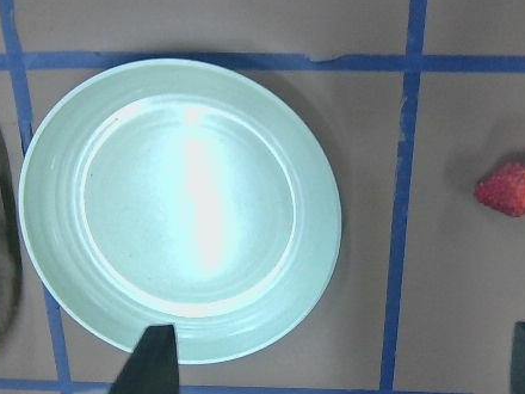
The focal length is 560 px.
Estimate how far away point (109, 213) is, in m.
0.356
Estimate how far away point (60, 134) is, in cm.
32.7
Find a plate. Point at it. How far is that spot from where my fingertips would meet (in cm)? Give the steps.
Where the fingertips would meet: at (342, 336), depth ~ 15.9 cm
Plate: at (178, 199), depth ~ 35.3 cm
Forward = object depth - fingertip depth = 35.3 - 15.9 = 19.4 cm
Right of the fingertips ~ -9.0 cm
Down from the fingertips ~ -4.0 cm
Straight-line distance = sqrt(forward**2 + right**2 + down**2) = sqrt(19.4**2 + (-9.0)**2 + (-4.0)**2) = 21.8 cm
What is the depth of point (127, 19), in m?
0.323
